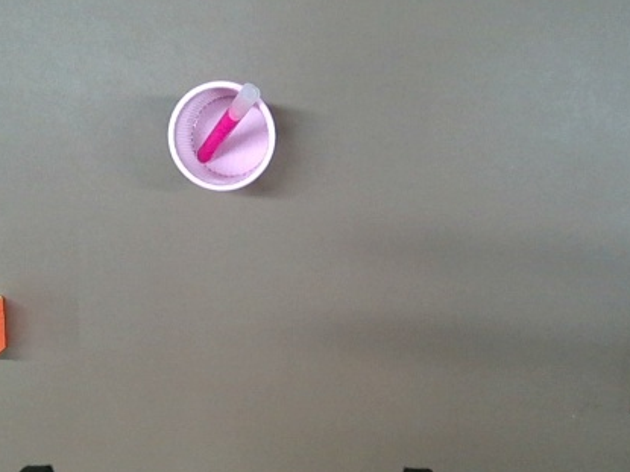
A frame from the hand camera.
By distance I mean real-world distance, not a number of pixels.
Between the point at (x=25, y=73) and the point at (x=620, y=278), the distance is 25.4 inches.
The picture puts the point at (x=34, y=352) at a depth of 24.1 inches.
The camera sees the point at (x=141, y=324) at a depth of 24.2 inches.
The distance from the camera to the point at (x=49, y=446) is 24.8 inches.
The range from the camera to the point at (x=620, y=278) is 25.3 inches.
